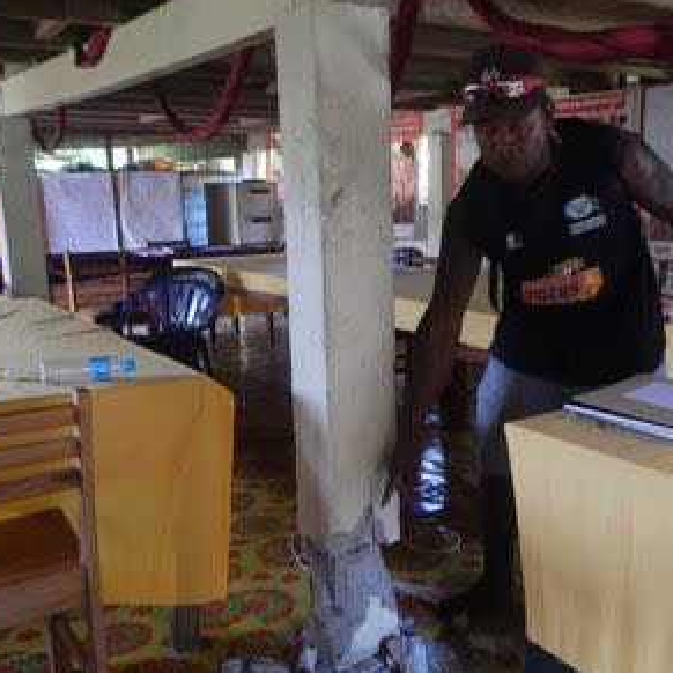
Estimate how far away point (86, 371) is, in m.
2.416
